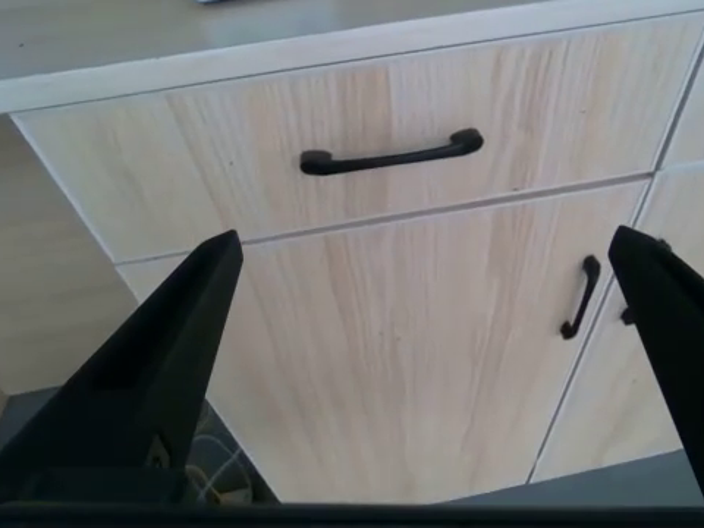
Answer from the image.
distance from camera to the surface at column 703, row 412: 83 millimetres.
the surface at column 591, row 129 depth: 387 millimetres.
depth reading for the surface at column 314, row 335: 521 millimetres.
the surface at column 449, row 477 range from camera: 871 millimetres.
closer one (the surface at column 483, row 431, the surface at column 144, row 143): The surface at column 144, row 143.
the surface at column 440, row 119 observed depth: 351 millimetres.
distance the surface at column 440, row 119 to the surface at column 314, row 335: 272 millimetres.
